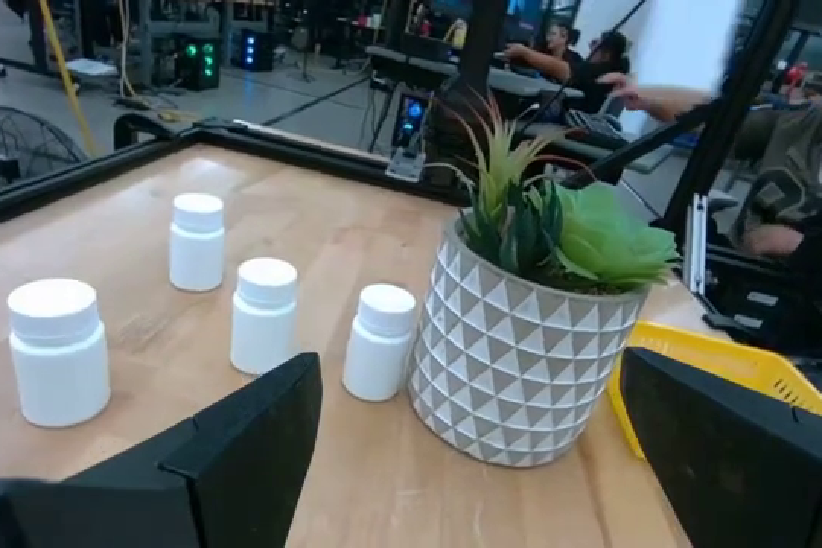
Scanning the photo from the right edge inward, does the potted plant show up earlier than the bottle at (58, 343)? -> Yes.
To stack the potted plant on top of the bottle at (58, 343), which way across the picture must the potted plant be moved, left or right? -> Left.
